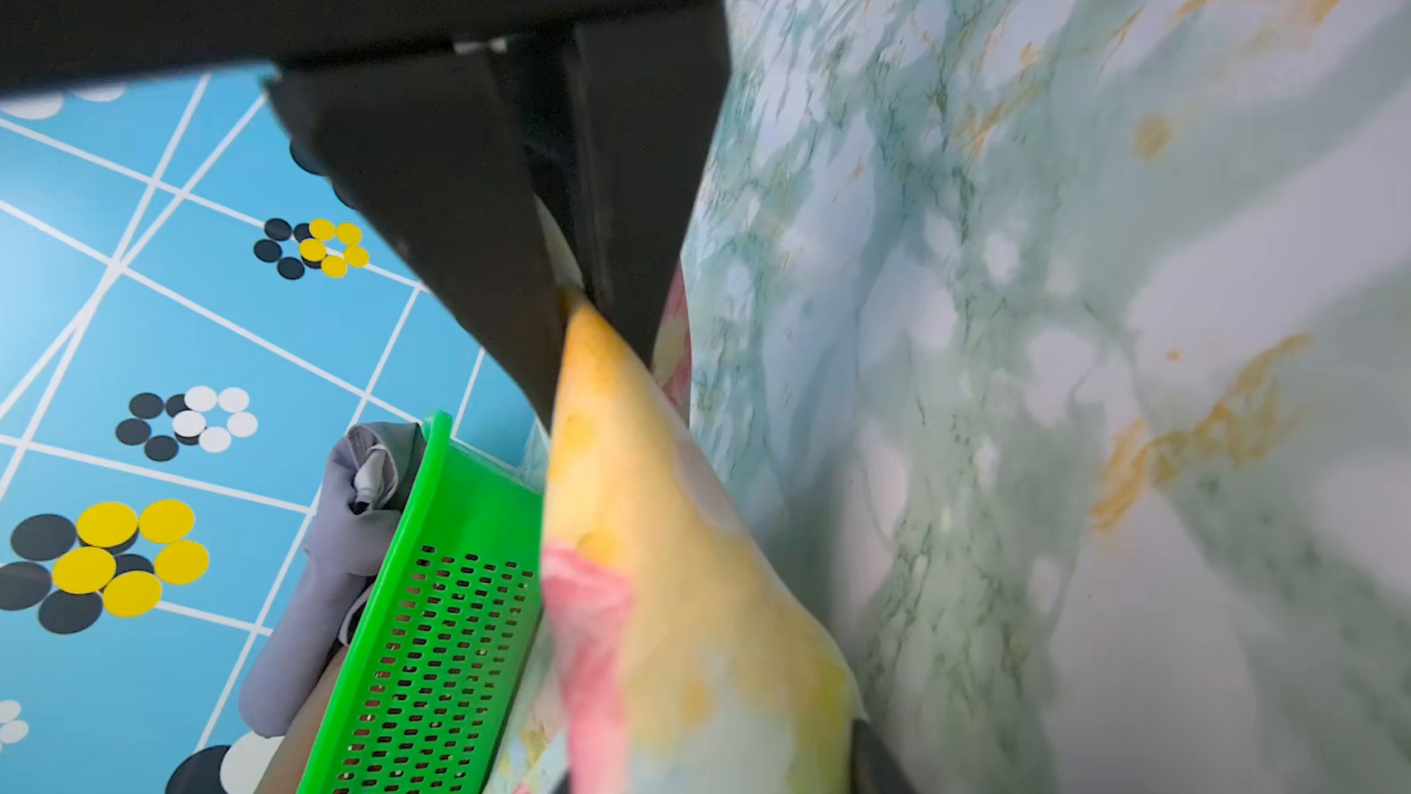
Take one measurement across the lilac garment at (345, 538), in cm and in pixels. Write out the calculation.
Physical size ~ 25.6 cm
Opposite edges: (270, 736), (389, 423)
Apparent size = sqrt((389 - 270)**2 + (736 - 423)**2) = 335 px
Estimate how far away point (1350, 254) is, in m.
0.086
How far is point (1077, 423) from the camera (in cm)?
11.5
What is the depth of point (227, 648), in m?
0.478
